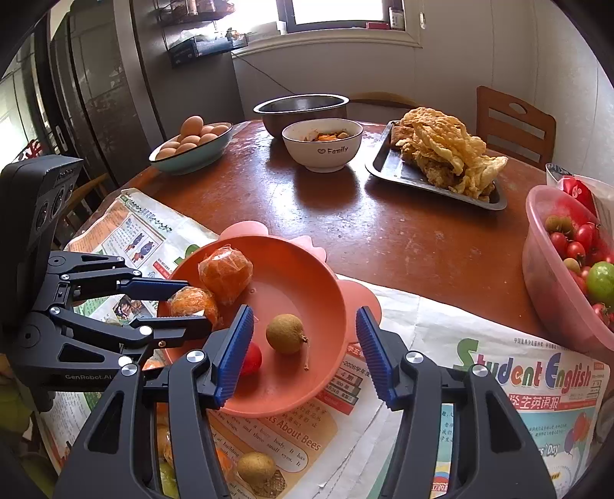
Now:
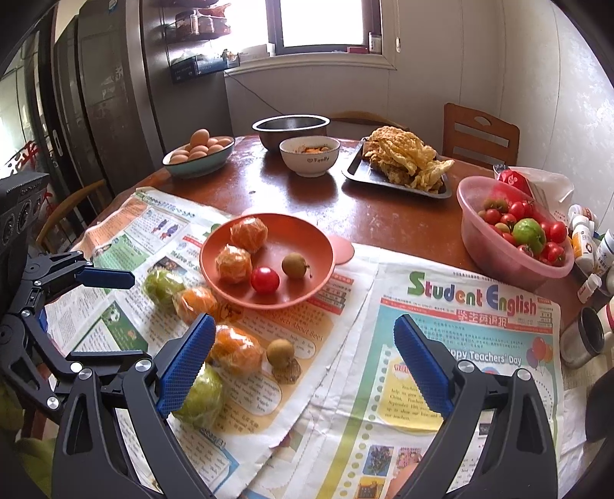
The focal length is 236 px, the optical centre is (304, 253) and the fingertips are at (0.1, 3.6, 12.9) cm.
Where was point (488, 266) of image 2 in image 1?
[555, 326]
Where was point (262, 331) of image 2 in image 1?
[236, 426]
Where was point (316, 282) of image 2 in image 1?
[317, 373]
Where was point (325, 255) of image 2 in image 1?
[334, 315]
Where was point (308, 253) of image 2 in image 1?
[310, 307]
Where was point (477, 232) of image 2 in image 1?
[549, 274]
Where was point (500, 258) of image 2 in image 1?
[572, 318]
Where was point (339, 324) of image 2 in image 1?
[346, 429]
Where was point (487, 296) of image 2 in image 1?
[547, 370]
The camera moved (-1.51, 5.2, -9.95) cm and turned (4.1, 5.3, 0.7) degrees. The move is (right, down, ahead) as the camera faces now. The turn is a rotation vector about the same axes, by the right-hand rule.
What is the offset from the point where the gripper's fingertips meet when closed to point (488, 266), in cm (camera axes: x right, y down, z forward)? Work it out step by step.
Match in image 1: (555, 326)
Lens distortion: too large to triangulate
Depth by eye ~ 22.3 cm
Right of the camera ~ 22.5 cm
Down from the camera ~ 1.6 cm
Offset = (right, down, depth) - fingertips = (22.5, 1.6, 22.3) - (0.1, 3.6, 12.9) = (22.4, -2.0, 9.4) cm
Would closing now pinch that exact spot? no
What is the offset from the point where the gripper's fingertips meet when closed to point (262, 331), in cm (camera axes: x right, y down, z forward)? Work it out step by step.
Match in image 1: (236, 426)
Lens distortion: too large to triangulate
Depth by eye ~ 20.7 cm
Right of the camera ~ -3.9 cm
Down from the camera ~ 7.2 cm
Offset = (right, down, depth) - fingertips = (-3.9, 7.2, 20.7) - (0.1, 3.6, 12.9) = (-4.0, 3.6, 7.8) cm
Would closing now pinch that exact spot? no
